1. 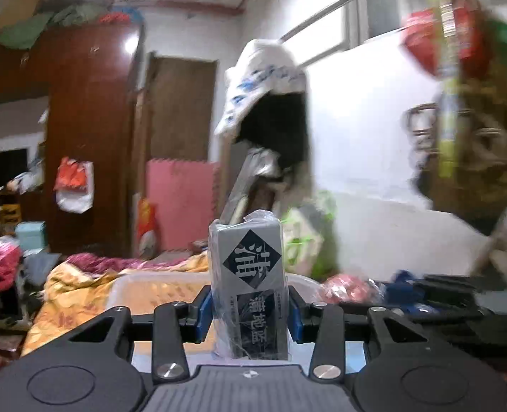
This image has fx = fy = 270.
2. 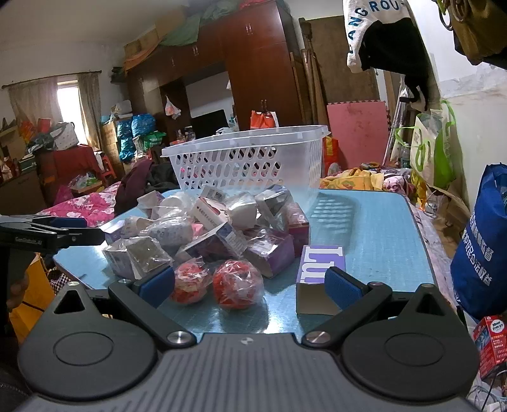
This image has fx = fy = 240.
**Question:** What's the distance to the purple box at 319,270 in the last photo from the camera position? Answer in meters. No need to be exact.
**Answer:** 0.17 m

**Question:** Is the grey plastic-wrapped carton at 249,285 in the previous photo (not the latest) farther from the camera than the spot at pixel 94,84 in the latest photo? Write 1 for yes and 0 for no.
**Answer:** 0

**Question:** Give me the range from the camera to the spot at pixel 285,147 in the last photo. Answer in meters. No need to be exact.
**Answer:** 0.30 m

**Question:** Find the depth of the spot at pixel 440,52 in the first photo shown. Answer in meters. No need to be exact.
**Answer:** 0.37 m

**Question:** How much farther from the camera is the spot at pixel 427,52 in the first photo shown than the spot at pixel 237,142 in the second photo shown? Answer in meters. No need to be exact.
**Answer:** 0.16 m

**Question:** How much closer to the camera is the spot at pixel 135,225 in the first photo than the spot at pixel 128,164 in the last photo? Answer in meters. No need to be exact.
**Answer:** 0.84 m

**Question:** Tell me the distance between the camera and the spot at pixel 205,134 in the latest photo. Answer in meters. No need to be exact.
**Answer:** 3.15 m

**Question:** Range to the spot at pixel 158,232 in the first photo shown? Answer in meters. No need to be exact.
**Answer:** 2.61 m

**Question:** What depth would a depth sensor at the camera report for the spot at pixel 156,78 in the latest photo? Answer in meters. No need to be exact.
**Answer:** 2.89 m

